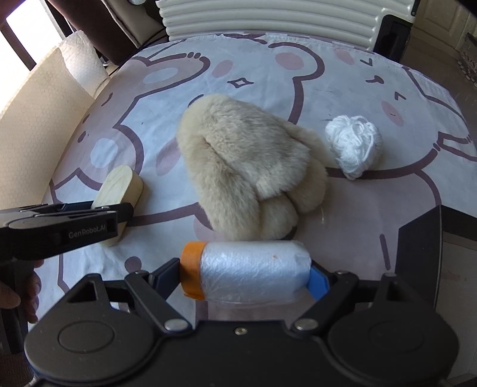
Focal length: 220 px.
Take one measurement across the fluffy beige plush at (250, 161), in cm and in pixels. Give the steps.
Physical size ≈ 10.8 cm
Opposite edges: (218, 234), (272, 114)
Size in pixels = sqrt((272 - 218)^2 + (234 - 114)^2) = 132 px
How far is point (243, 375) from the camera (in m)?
0.04
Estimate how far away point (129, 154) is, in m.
0.24
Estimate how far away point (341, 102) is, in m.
0.25
